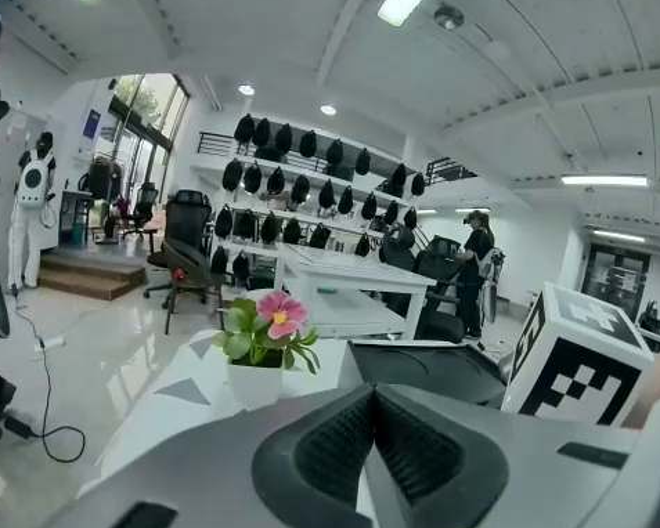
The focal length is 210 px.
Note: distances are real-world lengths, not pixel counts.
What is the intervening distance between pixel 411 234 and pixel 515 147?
251.9 cm

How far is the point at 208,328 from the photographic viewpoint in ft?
5.066

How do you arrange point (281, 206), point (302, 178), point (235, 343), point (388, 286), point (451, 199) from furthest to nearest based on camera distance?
point (451, 199)
point (281, 206)
point (302, 178)
point (388, 286)
point (235, 343)

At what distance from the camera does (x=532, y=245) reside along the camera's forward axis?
124.48 inches

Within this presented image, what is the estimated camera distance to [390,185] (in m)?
2.142

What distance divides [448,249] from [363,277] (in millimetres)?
1149

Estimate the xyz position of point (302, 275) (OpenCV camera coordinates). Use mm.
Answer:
(-85, 35, 641)

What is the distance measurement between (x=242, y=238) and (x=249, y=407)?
74.36 inches

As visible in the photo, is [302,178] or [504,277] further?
[504,277]

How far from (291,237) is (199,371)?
5.352 feet

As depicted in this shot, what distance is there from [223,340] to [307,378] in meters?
0.162

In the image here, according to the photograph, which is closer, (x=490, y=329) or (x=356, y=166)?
(x=356, y=166)

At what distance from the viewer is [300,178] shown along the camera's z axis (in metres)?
1.795

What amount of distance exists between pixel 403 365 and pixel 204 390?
272 mm

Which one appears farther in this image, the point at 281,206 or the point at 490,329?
the point at 490,329

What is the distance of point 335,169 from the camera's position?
6.639 ft

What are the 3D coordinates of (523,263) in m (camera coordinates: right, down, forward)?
(4.088, -0.089, 3.309)

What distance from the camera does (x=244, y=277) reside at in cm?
182.9

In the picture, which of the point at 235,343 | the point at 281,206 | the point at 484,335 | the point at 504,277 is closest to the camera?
the point at 235,343

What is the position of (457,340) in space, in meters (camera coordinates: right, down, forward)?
(0.757, 0.465, 1.057)

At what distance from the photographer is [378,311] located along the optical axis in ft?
3.088

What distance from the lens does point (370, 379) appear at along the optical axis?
0.219 meters

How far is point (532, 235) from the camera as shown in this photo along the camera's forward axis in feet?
10.397
